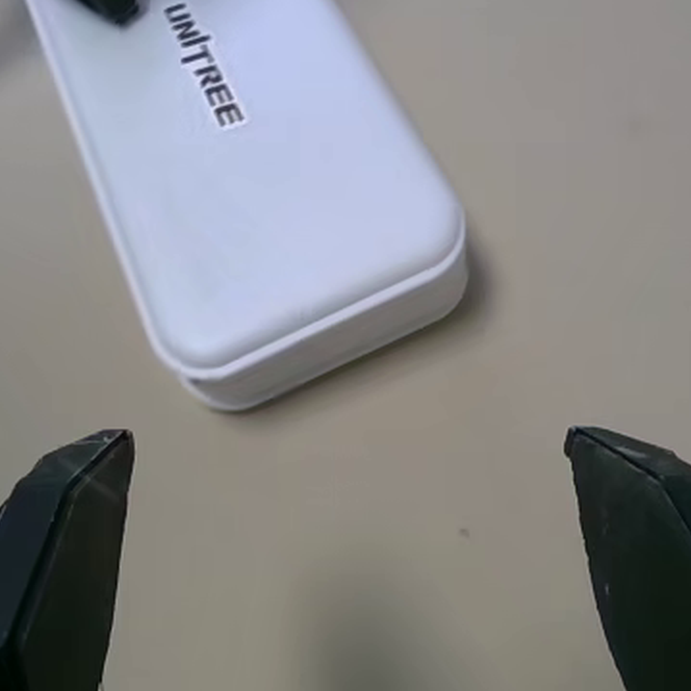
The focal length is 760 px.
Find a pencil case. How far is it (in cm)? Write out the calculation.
Pixel: (268, 183)
Edge pixels: (96, 197), (388, 88)
Apparent size = √((388 − 96)² + (197 − 88)²) = 312 px
True size ≈ 8.7 cm
Distance from the camera = focal length × true size / apparent size = 760 × 8.7 / 312 = 21.2 cm
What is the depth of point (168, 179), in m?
0.209
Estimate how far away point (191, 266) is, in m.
0.198
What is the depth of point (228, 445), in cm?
20.4
